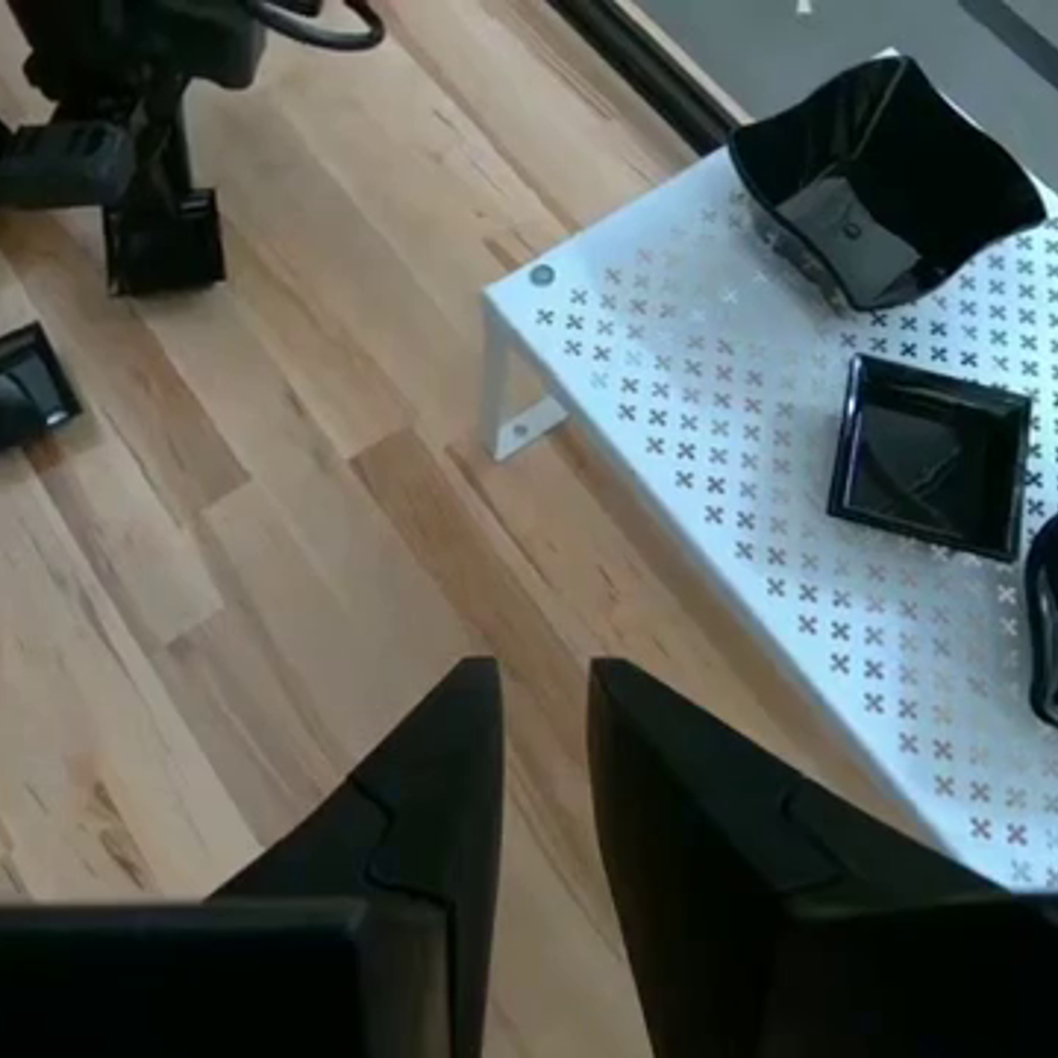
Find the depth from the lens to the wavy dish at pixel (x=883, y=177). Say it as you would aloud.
Thirty-six centimetres
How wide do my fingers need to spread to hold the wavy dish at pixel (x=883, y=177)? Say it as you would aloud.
Eight centimetres
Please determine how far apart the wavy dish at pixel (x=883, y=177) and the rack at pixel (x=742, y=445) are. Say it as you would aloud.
Twelve centimetres
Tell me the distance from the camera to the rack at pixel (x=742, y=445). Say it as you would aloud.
Thirty-four centimetres
